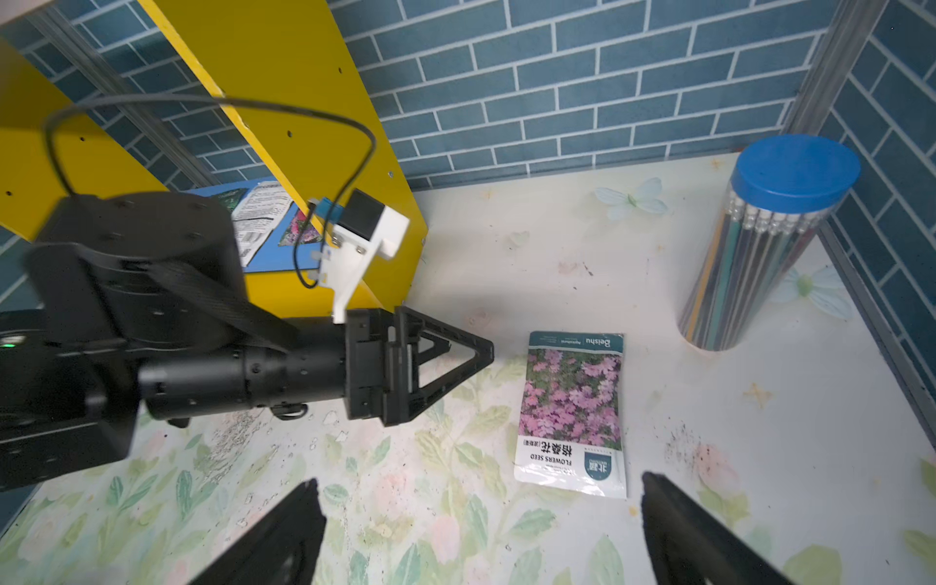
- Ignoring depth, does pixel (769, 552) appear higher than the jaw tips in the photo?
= no
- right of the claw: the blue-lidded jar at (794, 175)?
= yes
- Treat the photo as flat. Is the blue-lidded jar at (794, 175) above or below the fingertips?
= above
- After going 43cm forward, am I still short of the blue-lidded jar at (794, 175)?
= no
